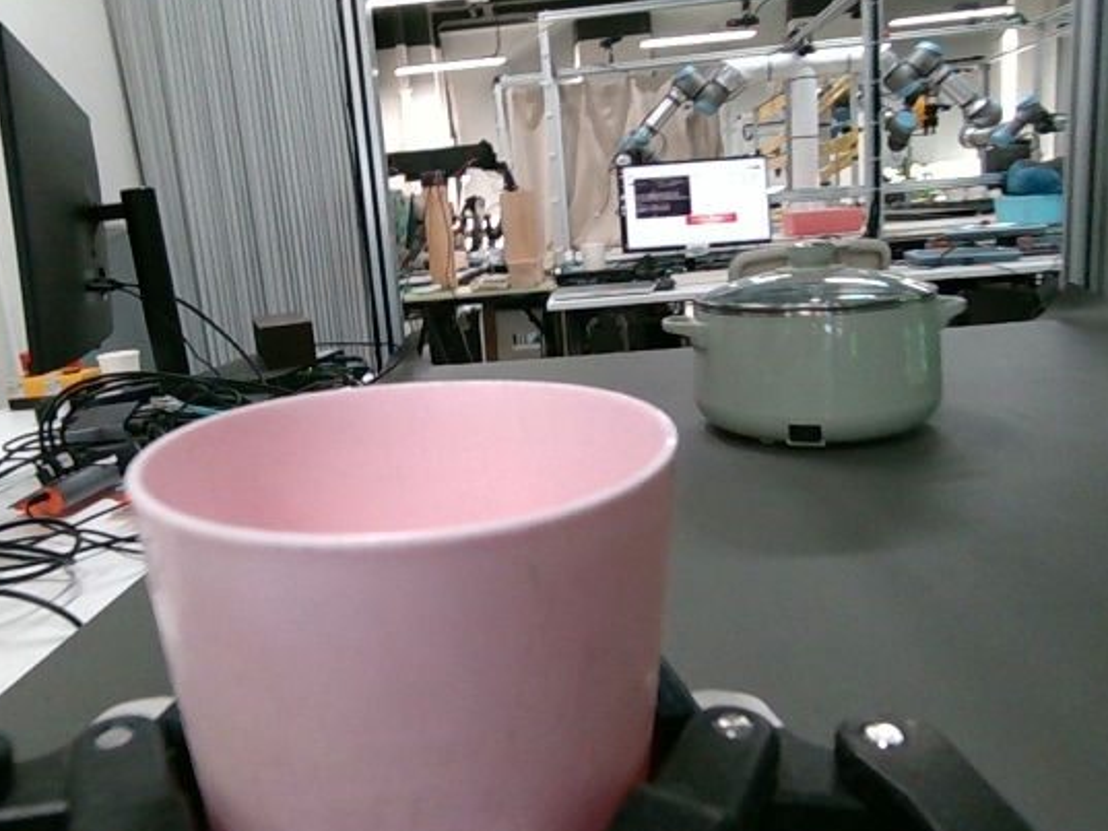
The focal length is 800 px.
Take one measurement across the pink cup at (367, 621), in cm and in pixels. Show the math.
Actual size ≈ 6.0 cm
Edge pixels: (159, 621), (661, 621)
Size in pixels = 661 - 159 = 502 px
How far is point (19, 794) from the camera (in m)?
0.106
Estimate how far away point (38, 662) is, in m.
0.502
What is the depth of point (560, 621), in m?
0.084
